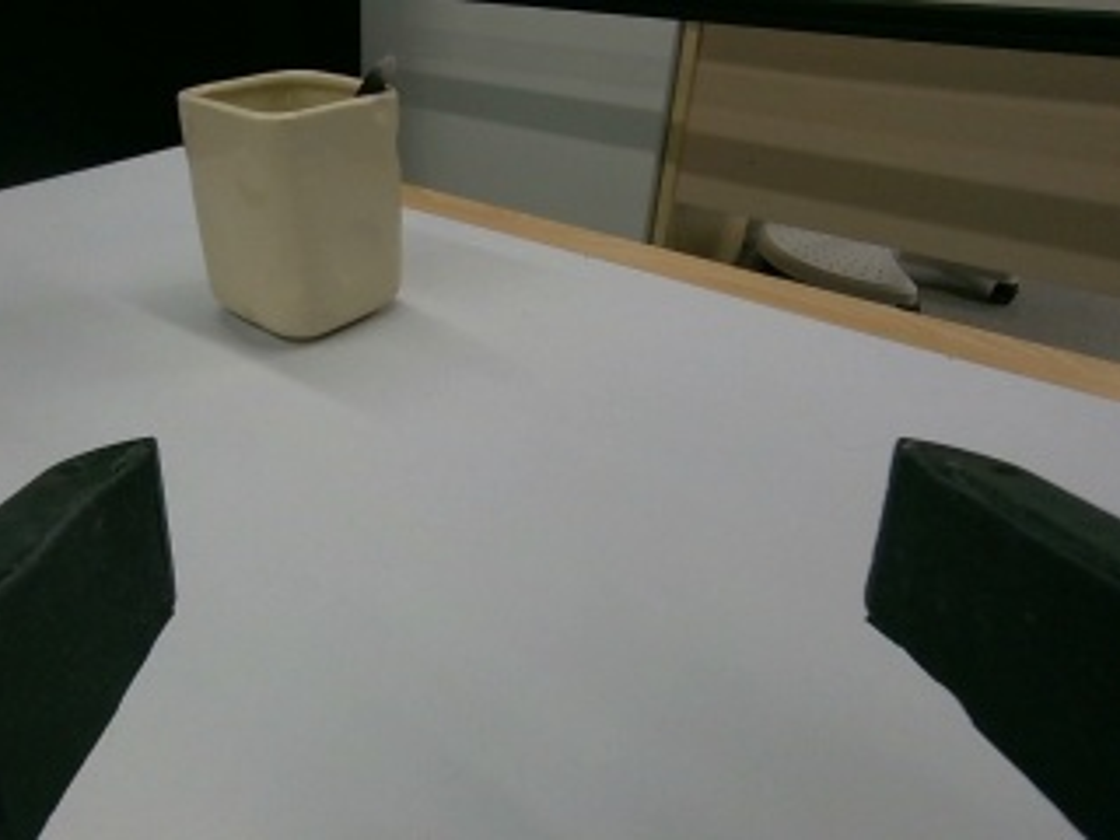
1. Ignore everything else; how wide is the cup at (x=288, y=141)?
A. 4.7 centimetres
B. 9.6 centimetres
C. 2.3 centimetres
B
